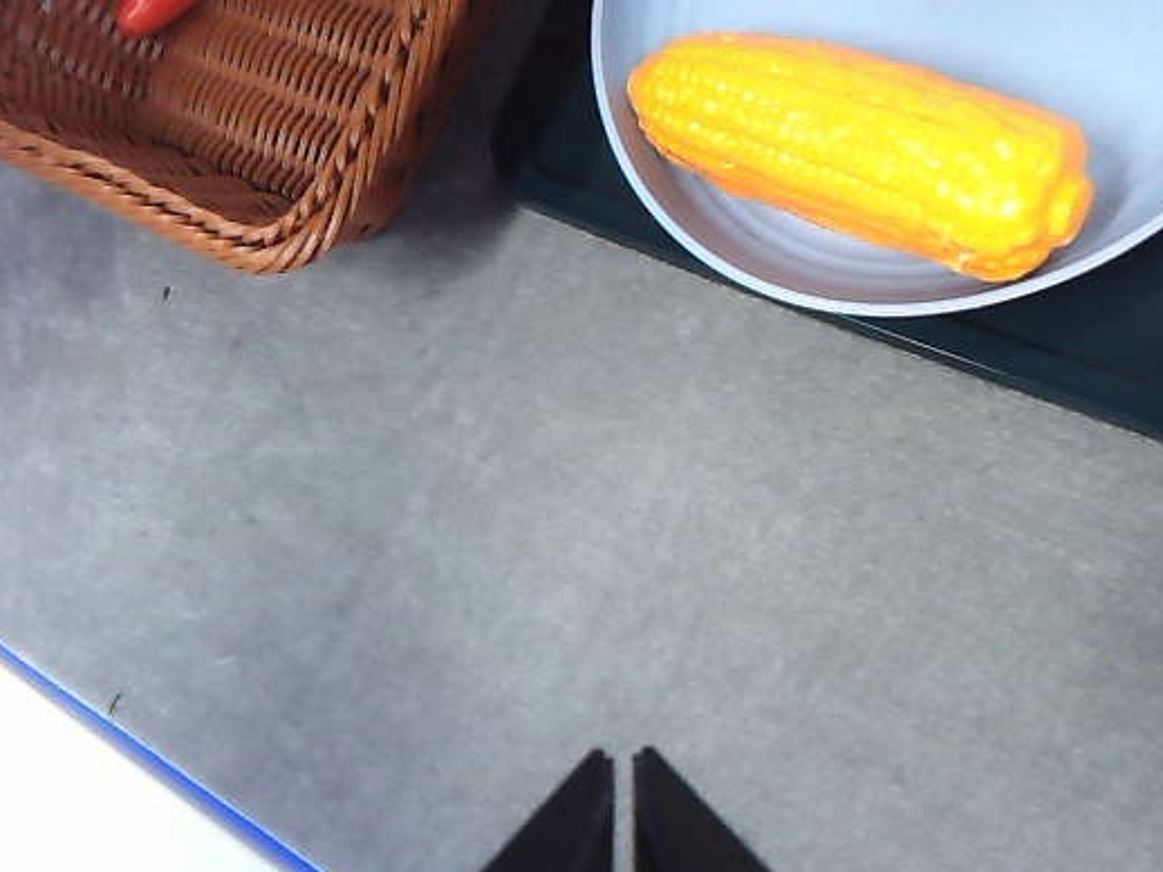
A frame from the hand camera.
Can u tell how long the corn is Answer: 13.2 centimetres.
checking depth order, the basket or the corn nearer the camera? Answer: The corn is the nearer one.
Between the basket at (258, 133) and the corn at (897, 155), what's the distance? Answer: That's roughly 24.3 centimetres.
